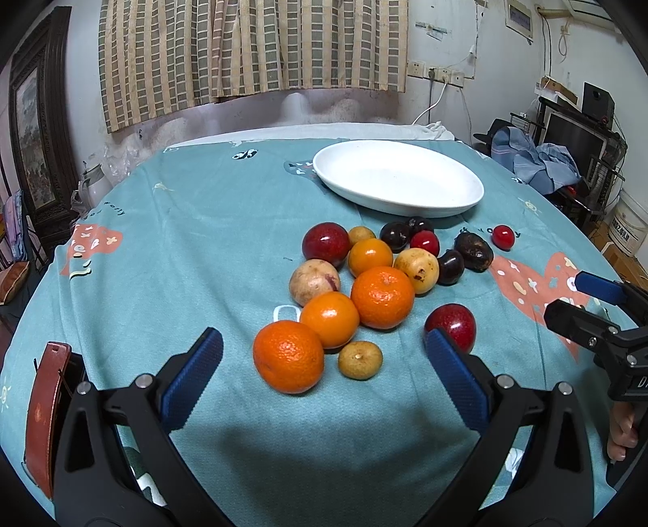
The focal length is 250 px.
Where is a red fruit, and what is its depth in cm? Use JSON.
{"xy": [327, 242], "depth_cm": 20.2}
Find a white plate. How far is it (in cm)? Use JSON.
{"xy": [385, 176], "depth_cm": 36.7}
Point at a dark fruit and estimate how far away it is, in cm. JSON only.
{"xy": [478, 255], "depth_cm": 20.7}
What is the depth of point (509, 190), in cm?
33.1
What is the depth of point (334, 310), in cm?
15.3
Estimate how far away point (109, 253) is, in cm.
22.8
